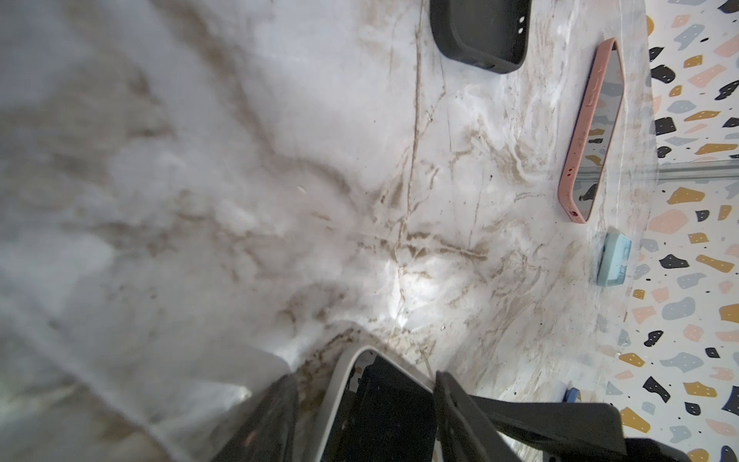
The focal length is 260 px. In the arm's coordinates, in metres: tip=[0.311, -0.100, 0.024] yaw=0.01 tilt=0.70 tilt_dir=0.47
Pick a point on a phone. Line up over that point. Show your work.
Phone: pixel (385, 412)
Where the gripper would land: (344, 375)
Gap right in the image ≈ 0.021 m
Gap up in the image ≈ -0.025 m
Image right, in the arm's axes = (cos(yaw), sin(yaw)) = (cos(0.01), sin(0.01)) = (1.000, 0.010)
Image up, in the arm's axes = (-sin(yaw), cos(yaw)) = (-0.010, 1.000)
Move = gap right × image right + gap up × image up = 0.021 × (1.000, 0.010) + (-0.025) × (-0.010, 1.000) = (0.021, -0.025) m
Goal = tip + move = (0.311, -0.100) + (0.021, -0.025) = (0.332, -0.125) m
Distance to move = √(0.021² + (-0.025)²) = 0.033 m
Lined up to begin with (within 0.02 m)? 0.033 ≥ 0.02, so no
